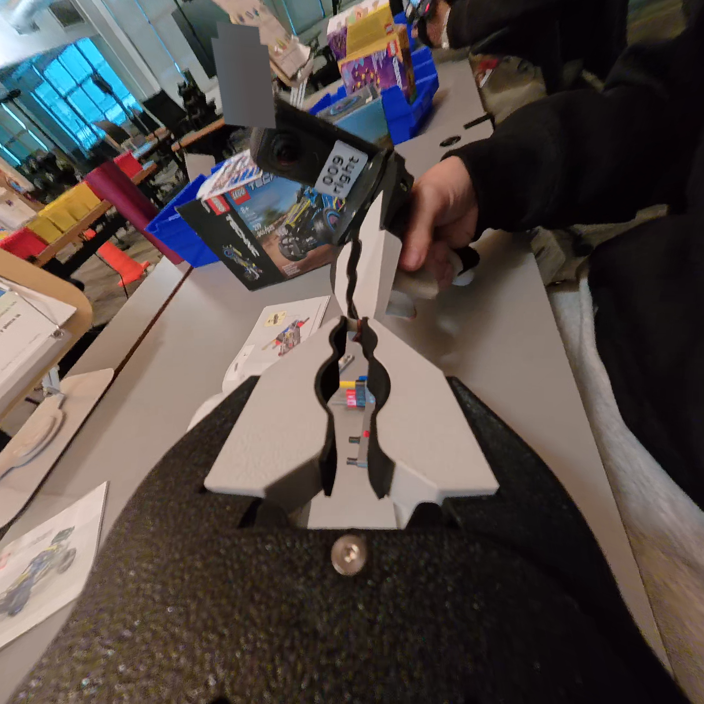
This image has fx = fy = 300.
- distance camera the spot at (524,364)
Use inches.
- Roughly 8.7 in.
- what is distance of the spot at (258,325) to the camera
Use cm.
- It's roughly 38.9 cm from the lens.
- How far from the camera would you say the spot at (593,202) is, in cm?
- Close to 25.9 cm.
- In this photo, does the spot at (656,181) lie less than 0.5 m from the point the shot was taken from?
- Yes.
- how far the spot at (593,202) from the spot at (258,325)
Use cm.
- Looks like 37.2 cm.
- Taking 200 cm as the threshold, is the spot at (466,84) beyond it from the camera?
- No.
